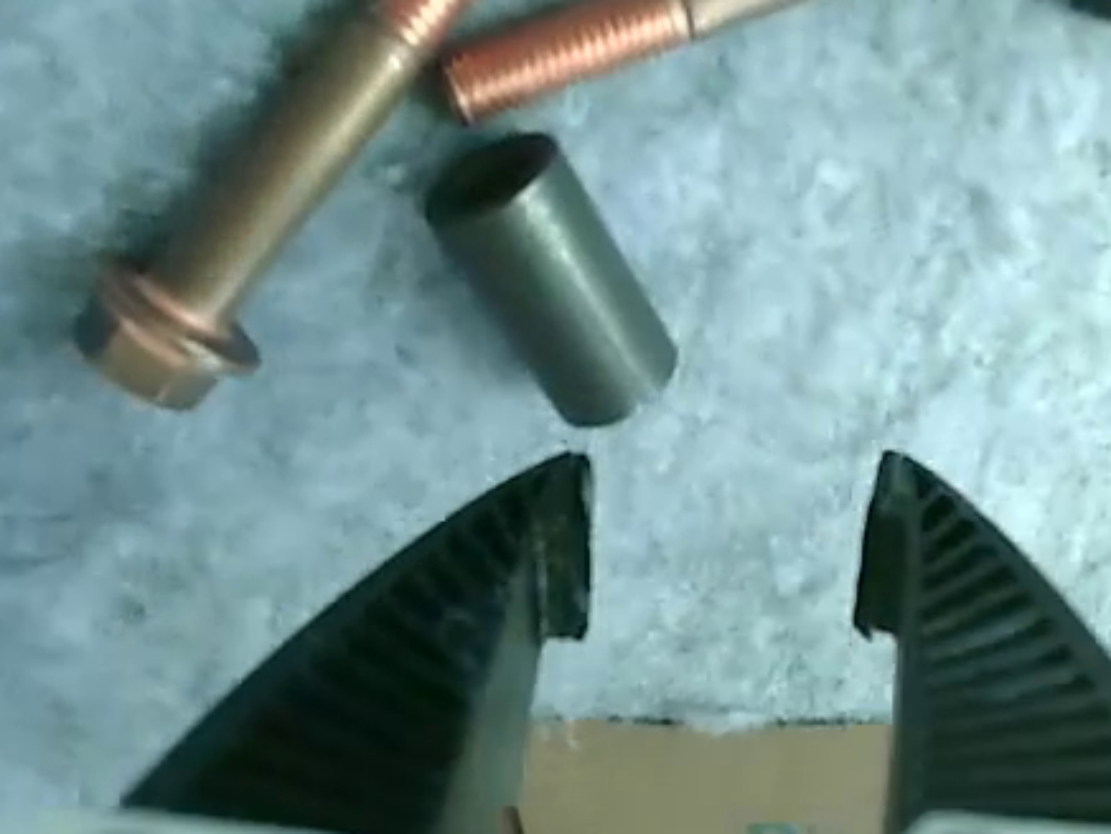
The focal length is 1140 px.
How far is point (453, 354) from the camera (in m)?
0.148
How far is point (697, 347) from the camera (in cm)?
16.1
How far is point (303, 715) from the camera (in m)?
0.086
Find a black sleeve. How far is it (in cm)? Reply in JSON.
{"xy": [550, 278], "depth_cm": 13.3}
